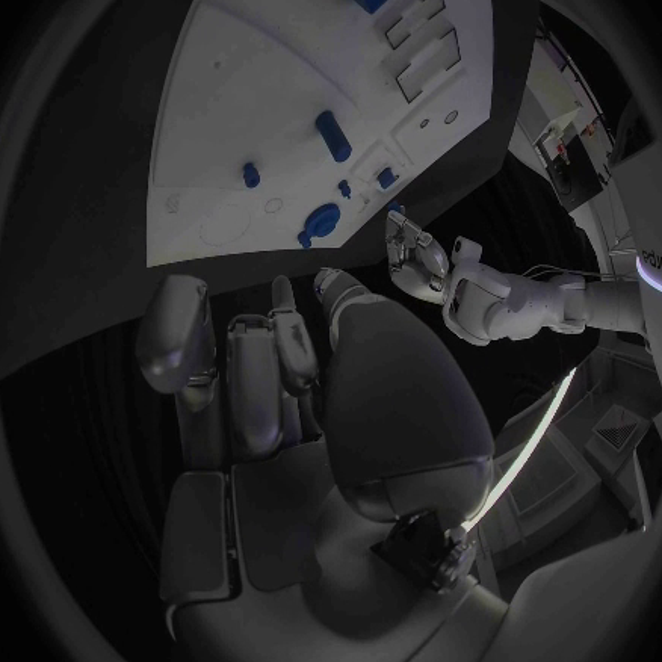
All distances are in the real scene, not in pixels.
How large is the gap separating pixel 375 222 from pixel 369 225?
0.057 feet

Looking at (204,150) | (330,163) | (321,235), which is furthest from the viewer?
(321,235)

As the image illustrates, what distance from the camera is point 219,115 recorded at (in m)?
0.09

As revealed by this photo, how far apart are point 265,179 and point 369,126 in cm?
12.2

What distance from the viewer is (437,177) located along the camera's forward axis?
0.36 m

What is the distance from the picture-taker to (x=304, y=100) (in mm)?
113

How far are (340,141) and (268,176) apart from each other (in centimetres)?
7.8

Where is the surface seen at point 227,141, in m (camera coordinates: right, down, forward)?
(-0.077, -0.110, 0.112)

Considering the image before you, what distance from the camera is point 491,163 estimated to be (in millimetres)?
399

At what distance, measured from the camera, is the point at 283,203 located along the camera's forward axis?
0.751 feet

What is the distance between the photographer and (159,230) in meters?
0.15

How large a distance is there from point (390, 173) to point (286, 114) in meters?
0.19

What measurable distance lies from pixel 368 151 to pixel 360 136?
0.098 ft

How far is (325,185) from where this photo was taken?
0.24m

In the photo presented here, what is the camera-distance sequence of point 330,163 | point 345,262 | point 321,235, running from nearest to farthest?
1. point 330,163
2. point 321,235
3. point 345,262

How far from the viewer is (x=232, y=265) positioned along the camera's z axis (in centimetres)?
29.7

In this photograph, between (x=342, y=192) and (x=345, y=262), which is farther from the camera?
(x=345, y=262)

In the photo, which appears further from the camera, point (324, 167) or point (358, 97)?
point (324, 167)

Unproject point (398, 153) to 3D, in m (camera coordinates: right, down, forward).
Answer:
(0.094, -0.199, 0.233)

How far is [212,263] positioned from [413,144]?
0.32m

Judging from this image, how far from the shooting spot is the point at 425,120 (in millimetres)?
182

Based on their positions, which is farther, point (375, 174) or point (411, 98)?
point (375, 174)

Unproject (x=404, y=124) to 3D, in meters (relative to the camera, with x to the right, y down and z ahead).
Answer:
(0.087, -0.196, 0.184)
